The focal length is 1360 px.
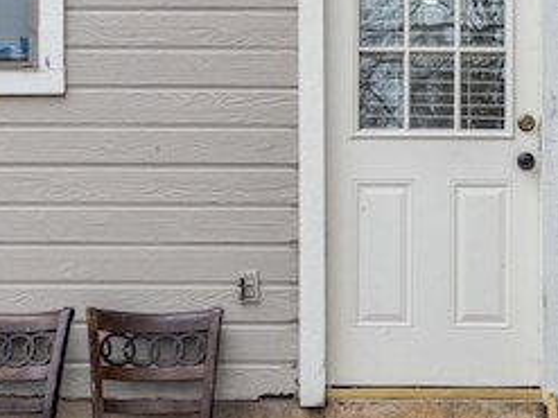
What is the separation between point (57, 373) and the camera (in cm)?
503

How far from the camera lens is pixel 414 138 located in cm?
508

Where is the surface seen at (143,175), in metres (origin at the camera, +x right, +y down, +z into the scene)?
(-0.50, -0.13, 5.10)

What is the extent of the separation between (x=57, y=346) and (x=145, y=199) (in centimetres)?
62

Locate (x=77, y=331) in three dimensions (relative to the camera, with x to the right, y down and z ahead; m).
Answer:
(-0.74, 0.45, 5.15)

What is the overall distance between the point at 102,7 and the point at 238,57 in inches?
21.2

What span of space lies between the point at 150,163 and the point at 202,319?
2.00 feet

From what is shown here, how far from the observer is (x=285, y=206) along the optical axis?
5049 millimetres

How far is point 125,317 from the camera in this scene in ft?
16.5

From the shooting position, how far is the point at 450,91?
16.7 ft

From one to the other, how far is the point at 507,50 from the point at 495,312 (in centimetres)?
98

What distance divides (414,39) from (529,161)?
0.64 meters

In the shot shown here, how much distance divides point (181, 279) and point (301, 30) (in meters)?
1.02

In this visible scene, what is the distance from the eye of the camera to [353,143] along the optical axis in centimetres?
510

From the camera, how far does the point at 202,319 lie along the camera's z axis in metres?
5.04

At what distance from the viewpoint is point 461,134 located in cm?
505

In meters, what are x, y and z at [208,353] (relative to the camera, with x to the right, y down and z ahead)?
(-0.25, 0.52, 5.00)

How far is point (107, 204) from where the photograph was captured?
512 cm
